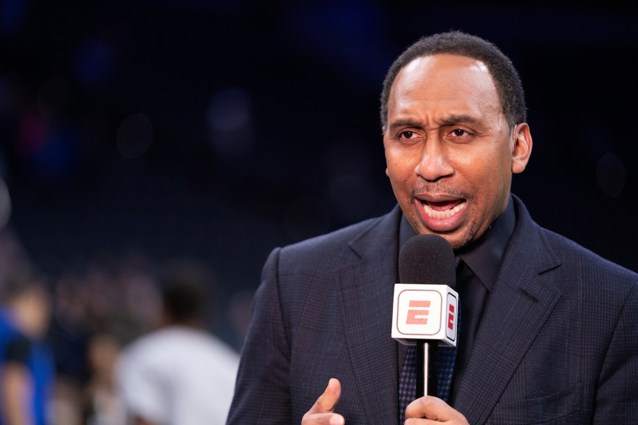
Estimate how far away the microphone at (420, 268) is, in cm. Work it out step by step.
Opposite edges: (429, 234), (419, 397)
Physical size across the view ≈ 32.8 cm
Size in pixels = √((429 − 419)² + (397 − 234)²) = 163 px
Focal length ≈ 1390 px
Distance = focal length × physical size ÷ size in pixels = 1390 × 32.8 ÷ 163 = 279.7 cm
